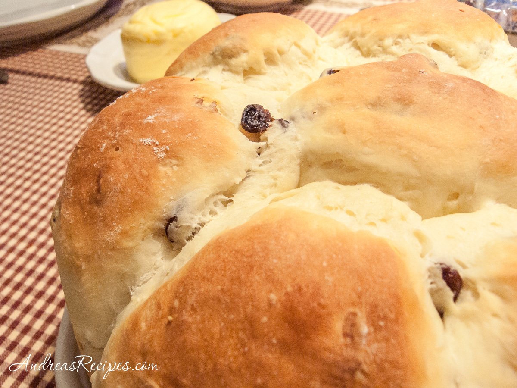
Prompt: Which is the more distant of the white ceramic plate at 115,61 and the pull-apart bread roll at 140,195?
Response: The white ceramic plate, by depth.

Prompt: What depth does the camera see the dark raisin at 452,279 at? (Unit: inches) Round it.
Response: Maybe 6 inches.

